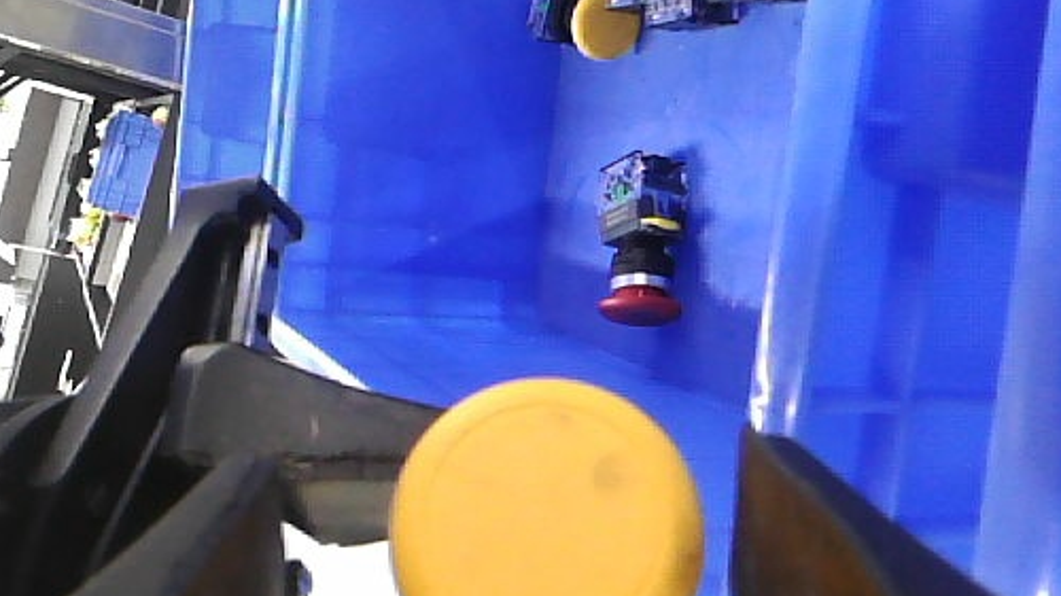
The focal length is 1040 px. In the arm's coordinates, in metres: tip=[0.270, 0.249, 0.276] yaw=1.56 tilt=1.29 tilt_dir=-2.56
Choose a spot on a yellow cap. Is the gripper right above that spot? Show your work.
Yellow cap: at (546, 533)
Going straight down, the gripper lands at: (957, 580)
Error right in the image: about 0.014 m (measured in the arm's xy plane; from this camera angle, the point appears left of the landing spot)
Error up in the image: about -0.006 m (measured in the arm's xy plane; from this camera angle, the point appears above the landing spot)
Image right, in the arm's axes = (cos(yaw), sin(yaw)) = (cos(1.56), sin(1.56)) = (0.011, 1.000)
Image up, in the arm's axes = (-sin(yaw), cos(yaw)) = (-1.000, 0.011)
Move = error right * image right + error up * image up = 0.014 * (0.011, 1.000) + (-0.006) * (-1.000, 0.011) = (0.006, 0.014) m
New position = tip + move = (0.270, 0.249) + (0.006, 0.014) = (0.276, 0.263) m
Length of the move = sqrt(0.006^2 + 0.014^2) = 0.015 m
Lined up (within 0.02 m)? 0.015 < 0.02, so yes
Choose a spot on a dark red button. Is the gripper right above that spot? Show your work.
Dark red button: at (637, 266)
Going straight down, the gripper lands at: (957, 580)
Error right in the image: about -0.258 m
Error up in the image: about 0.226 m
Image right, in the arm's axes = (cos(yaw), sin(yaw)) = (cos(1.56), sin(1.56)) = (0.011, 1.000)
Image up, in the arm's axes = (-sin(yaw), cos(yaw)) = (-1.000, 0.011)
Move = error right * image right + error up * image up = -0.258 * (0.011, 1.000) + 0.226 * (-1.000, 0.011) = (-0.229, -0.256) m
New position = tip + move = (0.270, 0.249) + (-0.229, -0.256) = (0.041, -0.007) m
Length of the move = sqrt((-0.229)^2 + (-0.256)^2) = 0.343 m
Lined up (within 0.02 m)? 0.343 >= 0.02, so no
